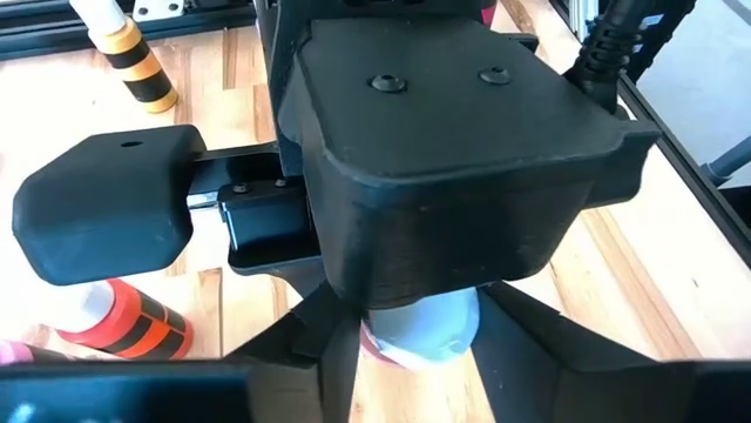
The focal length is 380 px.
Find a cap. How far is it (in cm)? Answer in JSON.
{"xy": [426, 327], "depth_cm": 8.6}
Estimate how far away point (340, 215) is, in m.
0.055
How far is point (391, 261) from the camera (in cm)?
5.8
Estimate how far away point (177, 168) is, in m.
0.101
